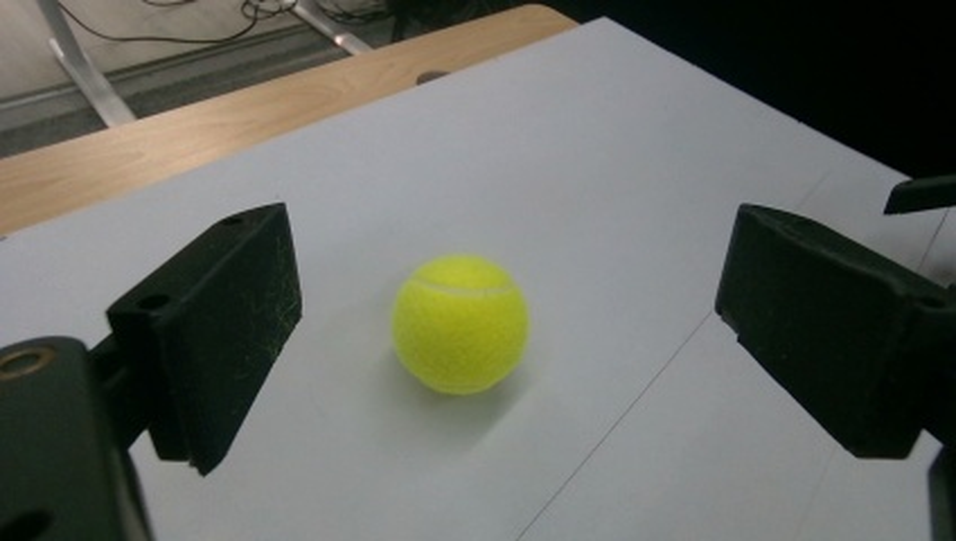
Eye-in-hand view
object width the ball: 0.062 meters
depth to the ball: 0.208 meters
